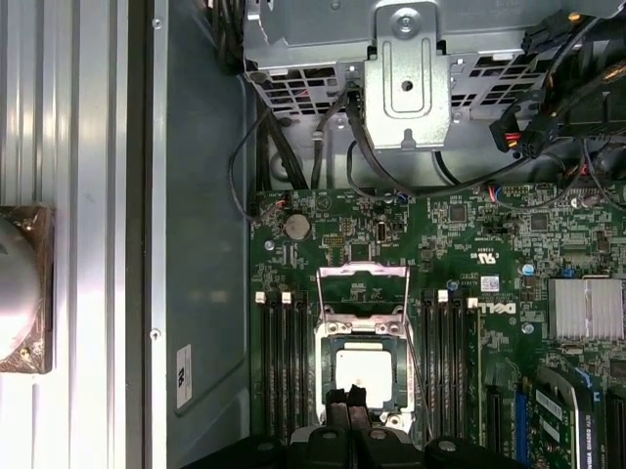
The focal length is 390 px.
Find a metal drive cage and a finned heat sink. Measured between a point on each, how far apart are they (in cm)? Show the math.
Metal drive cage: at (406, 82), depth ~ 22.2 cm
Finned heat sink: at (586, 308), depth ~ 27.0 cm
Offset in the image plane ~ 19.7 cm
Depth offset = 27.0 - 22.2 = 4.8 cm
Total distance = sqrt(offset in the image plane**2 + depth offset**2) = sqrt(19.7**2 + 4.8**2) = 20.3 cm
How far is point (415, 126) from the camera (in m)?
0.219
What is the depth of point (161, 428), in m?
0.165
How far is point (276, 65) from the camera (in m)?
0.234
